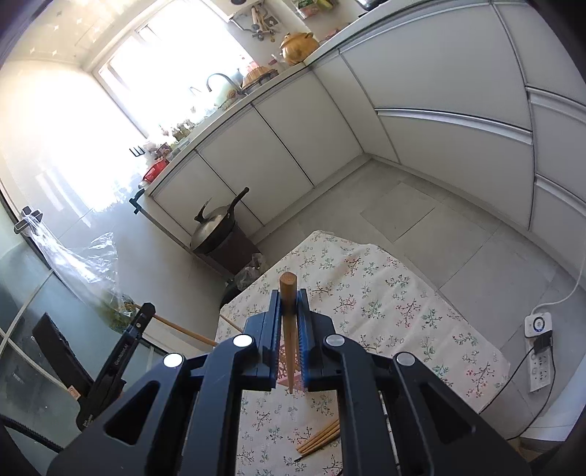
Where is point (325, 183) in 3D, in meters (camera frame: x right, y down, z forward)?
(0.227, -0.379, 1.407)

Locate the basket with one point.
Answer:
(281,360)

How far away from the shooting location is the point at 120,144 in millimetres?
1117

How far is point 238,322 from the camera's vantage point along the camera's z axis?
0.657 meters

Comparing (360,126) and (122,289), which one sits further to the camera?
(360,126)

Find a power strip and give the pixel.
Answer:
[538,351]

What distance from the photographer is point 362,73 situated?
69.2 cm

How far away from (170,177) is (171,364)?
4.420 ft

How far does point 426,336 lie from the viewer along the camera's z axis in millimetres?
323

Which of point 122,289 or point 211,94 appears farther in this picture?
point 211,94

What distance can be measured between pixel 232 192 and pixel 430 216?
1.061m

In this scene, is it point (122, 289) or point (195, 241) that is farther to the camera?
point (195, 241)

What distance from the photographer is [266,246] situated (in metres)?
1.451

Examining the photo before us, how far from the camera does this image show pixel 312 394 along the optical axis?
1.234ft

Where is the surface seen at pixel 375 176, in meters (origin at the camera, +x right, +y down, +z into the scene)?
(0.512, -0.393, 1.246)

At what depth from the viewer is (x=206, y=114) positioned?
59.59 inches

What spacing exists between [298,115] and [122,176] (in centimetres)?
108.4

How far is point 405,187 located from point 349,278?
0.747 meters

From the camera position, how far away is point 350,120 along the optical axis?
3.790 feet
